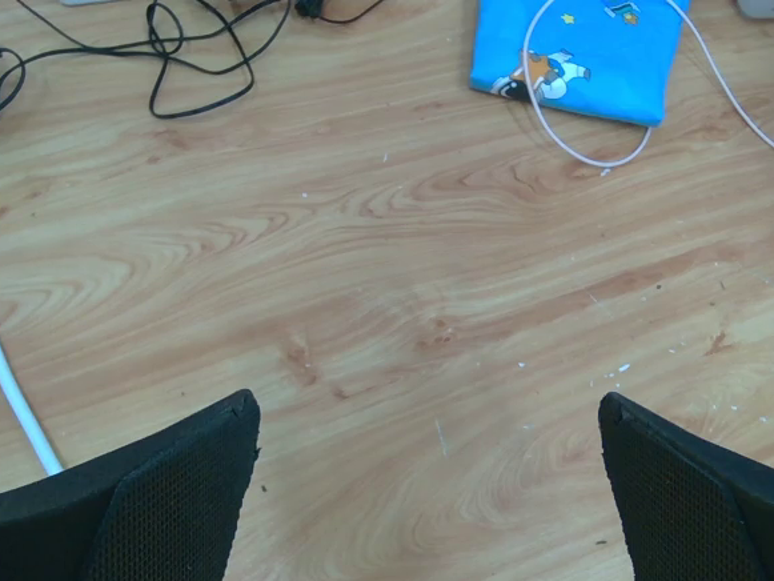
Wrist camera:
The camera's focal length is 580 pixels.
Where does the blue printed cloth at x=602, y=40 sit laterally compared with the fingertips?
=> right 13.0 centimetres
How far past the fingertips, in the pointing direction, is the blue printed cloth at x=602, y=40?
=> 37.5 centimetres
